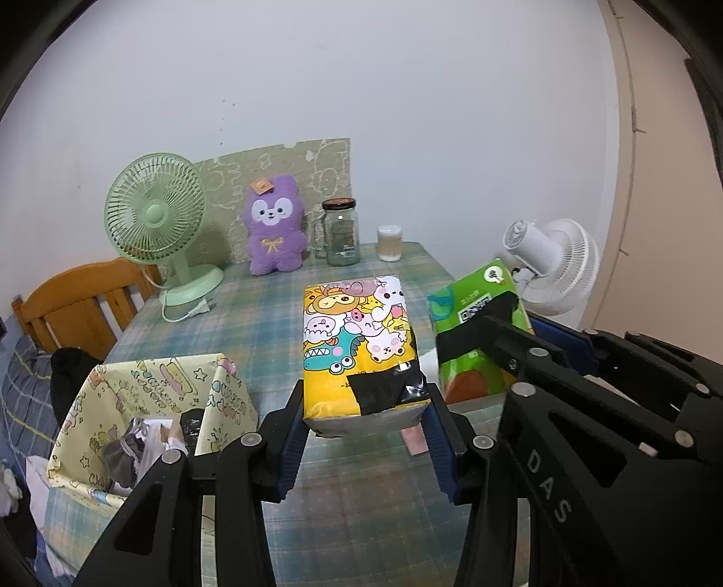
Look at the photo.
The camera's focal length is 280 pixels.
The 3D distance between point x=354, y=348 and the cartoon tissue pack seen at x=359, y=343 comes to 4 mm.
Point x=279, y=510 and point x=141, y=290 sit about 719 mm from each other.
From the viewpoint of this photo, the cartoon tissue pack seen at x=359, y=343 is 118 mm away.
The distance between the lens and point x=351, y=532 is 180 mm.
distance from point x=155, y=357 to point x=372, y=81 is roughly 725 mm
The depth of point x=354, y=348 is 115 mm.
